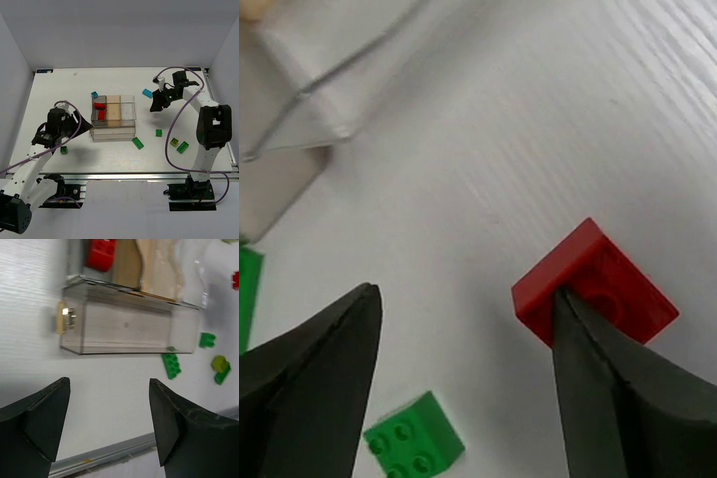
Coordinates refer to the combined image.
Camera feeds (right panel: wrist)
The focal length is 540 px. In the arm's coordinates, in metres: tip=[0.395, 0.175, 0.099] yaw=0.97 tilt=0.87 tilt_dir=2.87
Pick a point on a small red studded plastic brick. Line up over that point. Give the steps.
Small red studded plastic brick: pixel (595, 286)
Going straight down, the gripper lands at: (542, 264)
Gap right in the image ≈ 0.035 m
Gap up in the image ≈ 0.004 m
Image right, in the arm's axes = (cos(yaw), sin(yaw)) = (cos(0.97), sin(0.97)) = (0.565, 0.825)
Image up, in the arm's axes = (-sin(yaw), cos(yaw)) = (-0.825, 0.565)
Move = gap right × image right + gap up × image up = 0.035 × (0.565, 0.825) + 0.004 × (-0.825, 0.565) = (0.016, 0.031) m
Goal = tip + move = (0.395, 0.175) + (0.016, 0.031) = (0.411, 0.206) m
Distance to move = √(0.016² + 0.031²) = 0.035 m
Already lined up (within 0.02 m)? 0.035 ≥ 0.02, so no
